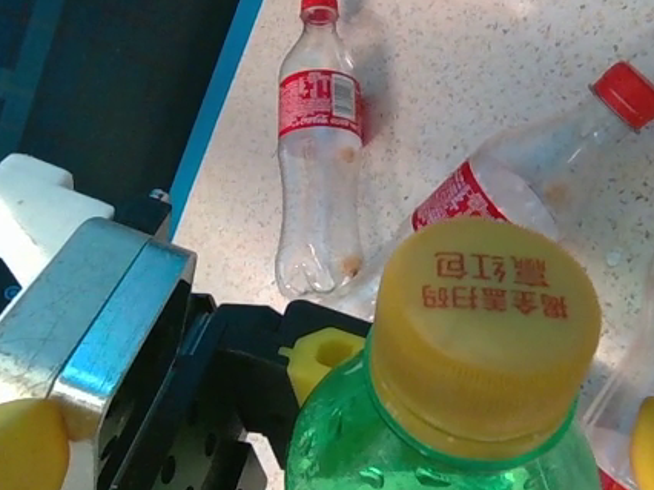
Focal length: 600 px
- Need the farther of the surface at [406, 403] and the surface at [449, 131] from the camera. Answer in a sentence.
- Out of the surface at [406, 403] and the surface at [449, 131], the one further from the camera is the surface at [449, 131].
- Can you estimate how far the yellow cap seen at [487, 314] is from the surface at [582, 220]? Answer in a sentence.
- From the surface at [582, 220] to the yellow cap seen at [487, 314] it is 265 millimeters.
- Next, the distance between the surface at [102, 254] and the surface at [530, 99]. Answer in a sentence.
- Measured in 3D, the distance from the surface at [102, 254] to the surface at [530, 99] is 296 millimeters.
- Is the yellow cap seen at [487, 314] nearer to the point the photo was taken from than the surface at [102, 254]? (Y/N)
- Y
